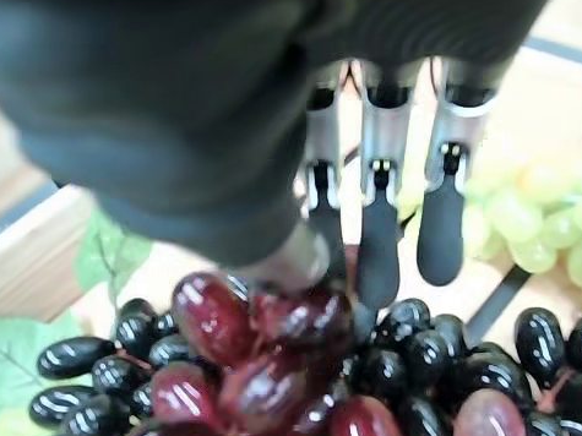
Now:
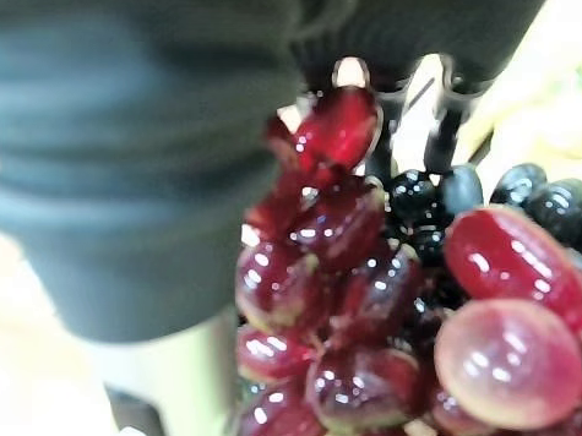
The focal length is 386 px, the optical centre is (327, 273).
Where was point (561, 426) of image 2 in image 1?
out of view
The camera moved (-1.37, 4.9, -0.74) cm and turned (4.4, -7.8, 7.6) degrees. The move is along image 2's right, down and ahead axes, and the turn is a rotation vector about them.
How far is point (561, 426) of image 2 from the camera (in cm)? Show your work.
In image 1: out of view, so can't triangulate
Depth by eye ≈ 8.4 cm
